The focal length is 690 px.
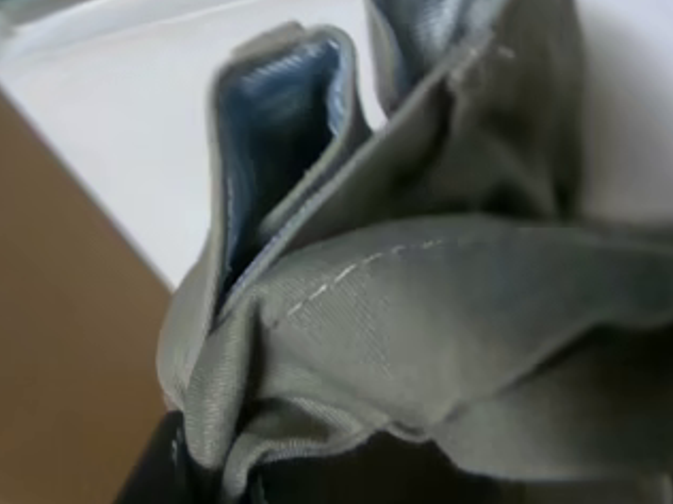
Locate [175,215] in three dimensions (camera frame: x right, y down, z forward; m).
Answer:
(-0.121, -0.027, 0.510)

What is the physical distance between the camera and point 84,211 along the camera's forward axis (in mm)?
516

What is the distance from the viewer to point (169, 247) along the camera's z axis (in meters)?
0.546

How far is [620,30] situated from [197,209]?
301 mm

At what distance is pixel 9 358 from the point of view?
453 mm

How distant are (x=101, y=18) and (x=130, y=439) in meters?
0.334

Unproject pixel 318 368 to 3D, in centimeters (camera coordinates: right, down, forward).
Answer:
(-0.3, 1.6, 9.7)

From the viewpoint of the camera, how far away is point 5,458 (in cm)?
45.1

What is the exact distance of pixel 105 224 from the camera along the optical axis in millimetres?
531

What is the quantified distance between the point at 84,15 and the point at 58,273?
0.189m

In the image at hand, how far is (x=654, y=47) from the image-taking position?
0.972 feet

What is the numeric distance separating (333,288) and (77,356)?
0.460m

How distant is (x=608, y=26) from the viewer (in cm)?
29.5

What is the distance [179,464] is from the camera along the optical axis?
0.254 feet

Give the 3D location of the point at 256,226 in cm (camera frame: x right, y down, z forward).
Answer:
(-1.1, -0.4, 9.4)

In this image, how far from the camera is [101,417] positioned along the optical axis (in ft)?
1.724
